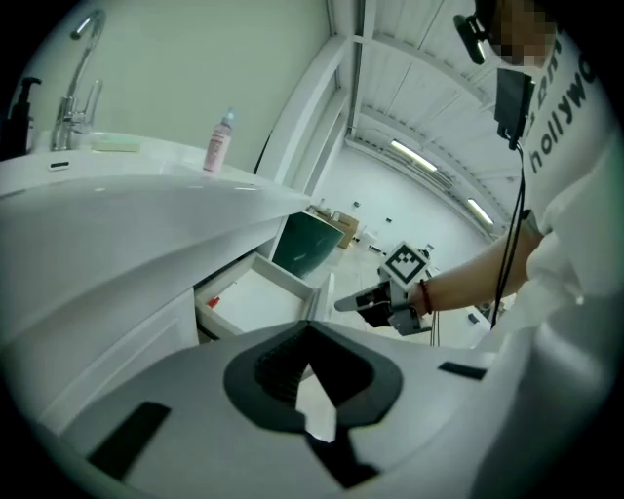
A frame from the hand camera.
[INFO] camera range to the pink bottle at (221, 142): 12 inches.
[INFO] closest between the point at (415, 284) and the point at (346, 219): The point at (415, 284).
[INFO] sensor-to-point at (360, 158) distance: 133 inches.
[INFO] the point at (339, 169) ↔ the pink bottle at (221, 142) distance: 152 inches.
